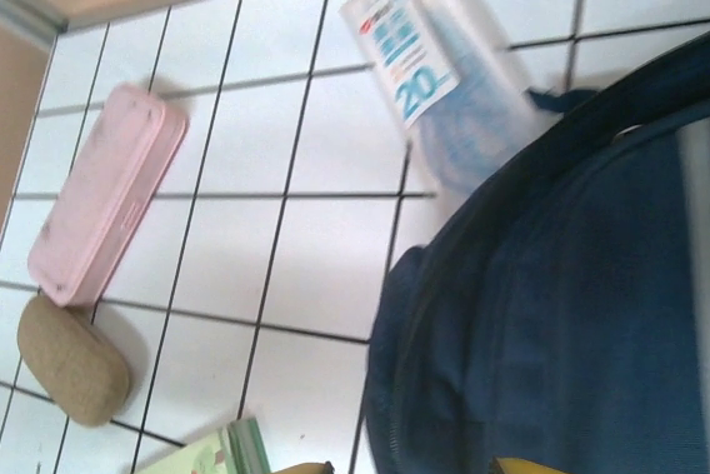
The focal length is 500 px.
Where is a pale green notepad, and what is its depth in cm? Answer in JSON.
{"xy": [229, 457], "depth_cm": 33.2}
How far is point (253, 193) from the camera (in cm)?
39.0
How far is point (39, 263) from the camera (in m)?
0.454
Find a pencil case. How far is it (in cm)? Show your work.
Position in the image: (120, 165)
Edge pixels: (51, 298), (156, 98)
Span in the image = sqrt((156 - 51)**2 + (298 - 98)**2) = 226 px
Actual span ~ 20.2 cm
Depth = focal length * actual span / span in the image = 500 * 20.2 / 226 = 44.7 cm
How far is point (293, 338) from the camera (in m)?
0.347
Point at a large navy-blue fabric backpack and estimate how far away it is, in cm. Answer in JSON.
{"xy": [593, 325], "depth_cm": 18.5}
